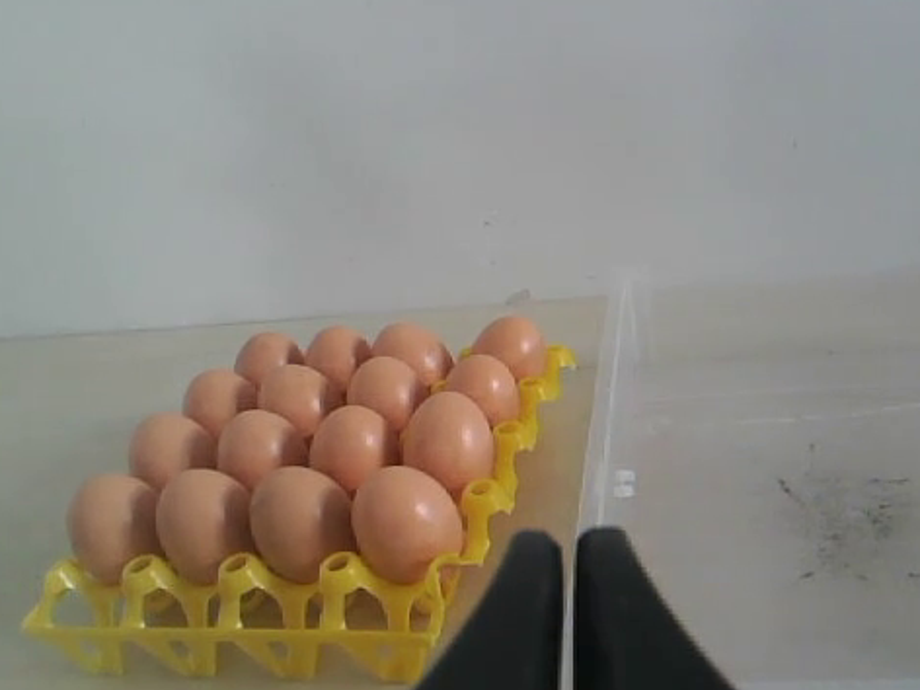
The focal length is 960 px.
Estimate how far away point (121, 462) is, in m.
0.61
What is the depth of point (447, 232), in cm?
71.5
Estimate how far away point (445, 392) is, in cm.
46.8
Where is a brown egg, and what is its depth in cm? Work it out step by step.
Pixel: (114, 505)
Edges: (109, 474), (117, 582)
Apparent size = sqrt((117 - 109)^2 + (582 - 474)^2) = 108 px
Real size: about 5.0 cm
Depth = focal length * real size / apparent size = 960 * 5.0 / 108 = 44.4 cm
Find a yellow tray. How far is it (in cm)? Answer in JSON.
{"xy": [386, 624], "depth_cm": 41.8}
